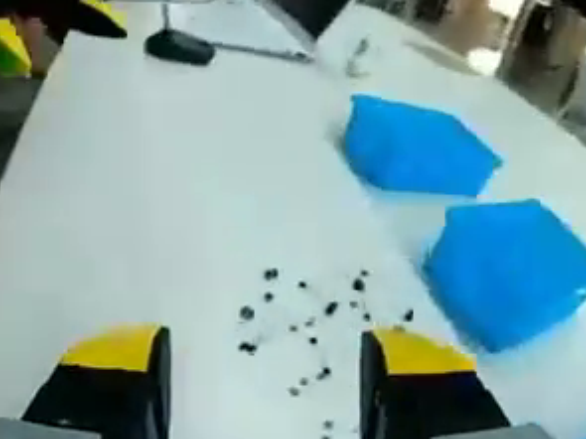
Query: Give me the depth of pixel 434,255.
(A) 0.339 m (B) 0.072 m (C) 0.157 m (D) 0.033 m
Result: A
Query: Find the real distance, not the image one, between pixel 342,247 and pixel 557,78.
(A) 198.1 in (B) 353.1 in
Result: A
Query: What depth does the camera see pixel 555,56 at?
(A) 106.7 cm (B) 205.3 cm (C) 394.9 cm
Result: C
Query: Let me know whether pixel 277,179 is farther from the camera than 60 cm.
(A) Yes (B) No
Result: B
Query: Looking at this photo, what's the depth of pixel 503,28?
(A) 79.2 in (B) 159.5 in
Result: B
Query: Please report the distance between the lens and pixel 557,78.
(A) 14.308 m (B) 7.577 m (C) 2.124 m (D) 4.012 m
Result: D
